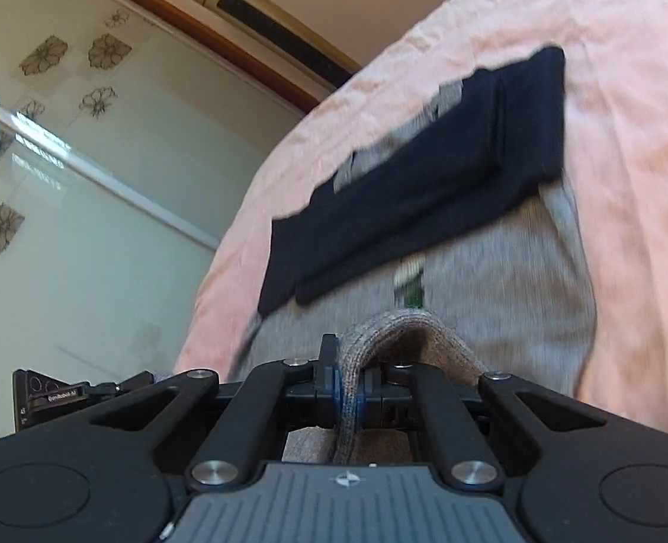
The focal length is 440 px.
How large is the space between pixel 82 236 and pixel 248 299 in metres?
0.675

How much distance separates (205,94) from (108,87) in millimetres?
372

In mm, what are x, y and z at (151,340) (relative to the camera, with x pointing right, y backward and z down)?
(-465, -1053, 180)

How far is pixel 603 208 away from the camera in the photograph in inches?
7.96

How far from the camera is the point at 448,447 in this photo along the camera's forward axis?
0.213 ft

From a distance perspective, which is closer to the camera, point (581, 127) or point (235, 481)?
point (235, 481)

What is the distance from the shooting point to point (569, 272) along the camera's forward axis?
20.6 cm

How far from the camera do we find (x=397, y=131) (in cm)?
47.2

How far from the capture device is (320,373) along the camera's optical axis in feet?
0.338

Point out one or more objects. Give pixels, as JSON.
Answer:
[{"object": "glass sliding wardrobe door", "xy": [25, 152]}]

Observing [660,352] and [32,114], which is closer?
[660,352]

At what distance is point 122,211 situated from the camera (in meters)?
1.111

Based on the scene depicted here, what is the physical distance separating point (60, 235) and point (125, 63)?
0.698 metres

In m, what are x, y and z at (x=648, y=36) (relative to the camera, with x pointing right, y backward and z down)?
(0.210, -0.207, -0.153)

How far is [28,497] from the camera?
0.045 meters

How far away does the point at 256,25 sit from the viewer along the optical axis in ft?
3.981

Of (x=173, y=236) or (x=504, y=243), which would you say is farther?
(x=173, y=236)

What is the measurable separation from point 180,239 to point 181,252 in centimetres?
3.8
